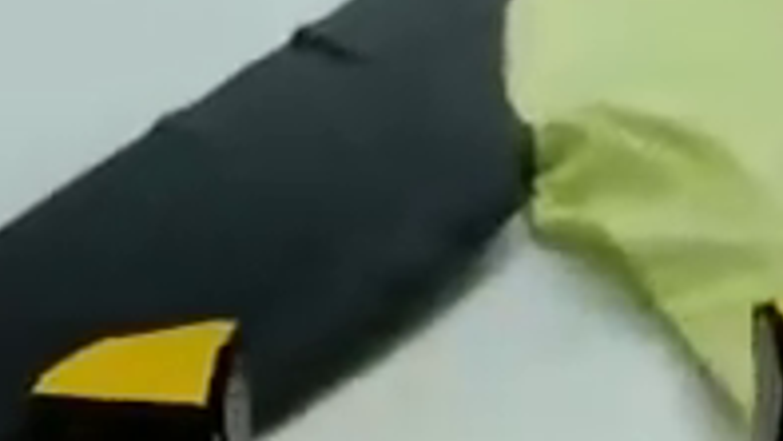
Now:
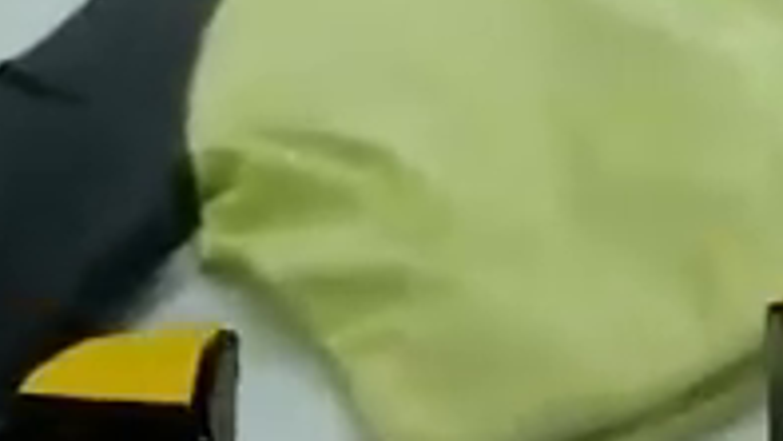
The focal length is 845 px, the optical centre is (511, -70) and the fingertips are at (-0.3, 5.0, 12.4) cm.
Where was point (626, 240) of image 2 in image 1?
out of view
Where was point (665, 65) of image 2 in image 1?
out of view
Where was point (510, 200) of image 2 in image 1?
out of view
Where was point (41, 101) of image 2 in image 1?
[351, 67]
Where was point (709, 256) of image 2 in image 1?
out of view
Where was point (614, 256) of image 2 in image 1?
out of view
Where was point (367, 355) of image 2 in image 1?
[705, 324]
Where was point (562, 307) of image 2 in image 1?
out of view
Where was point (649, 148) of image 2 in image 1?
out of view
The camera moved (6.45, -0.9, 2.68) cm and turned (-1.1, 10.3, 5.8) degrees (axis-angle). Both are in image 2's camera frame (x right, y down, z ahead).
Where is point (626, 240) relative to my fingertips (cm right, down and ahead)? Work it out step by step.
Match in image 1: out of view, so can't triangulate
Depth by eye: about 24.1 cm
Right of the camera: about 3.4 cm
Down from the camera: about 9.3 cm
Offset = (right, down, depth) - fingertips = (3.4, 9.3, 24.1) - (-0.3, 5.0, 12.4) = (3.7, 4.3, 11.7) cm
Between the fingers? no
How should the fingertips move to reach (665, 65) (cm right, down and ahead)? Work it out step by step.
Match in image 1: out of view, so can't triangulate
Depth by eye: about 32.1 cm
Right of the camera: about 6.0 cm
Down from the camera: about 5.2 cm
Offset = (right, down, depth) - fingertips = (6.0, 5.2, 32.1) - (-0.3, 5.0, 12.4) = (6.3, 0.2, 19.7) cm
Between the fingers? no
